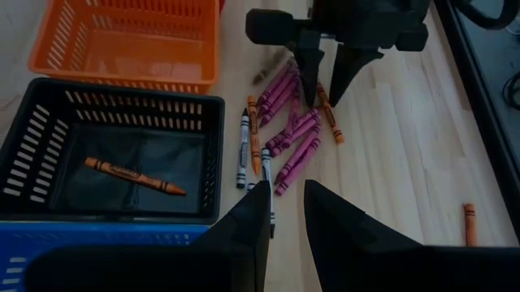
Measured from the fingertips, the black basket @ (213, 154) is 0.138 metres away.
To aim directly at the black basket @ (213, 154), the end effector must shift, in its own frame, down.
